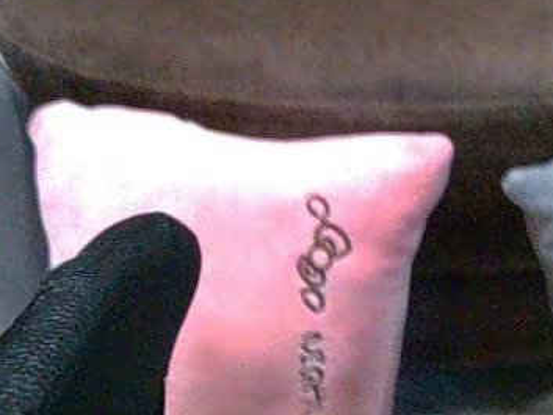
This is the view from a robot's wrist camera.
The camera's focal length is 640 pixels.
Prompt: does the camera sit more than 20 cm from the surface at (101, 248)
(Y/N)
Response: N

